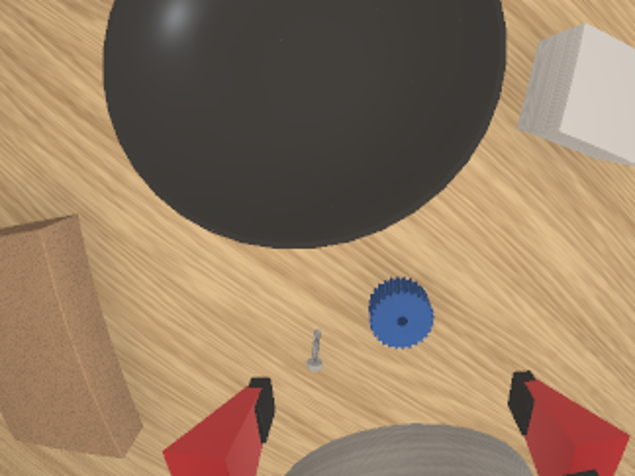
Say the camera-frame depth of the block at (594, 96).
approx. 143 millimetres
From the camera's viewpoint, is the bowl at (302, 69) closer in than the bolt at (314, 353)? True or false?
true
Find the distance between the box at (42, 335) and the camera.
approx. 217 millimetres
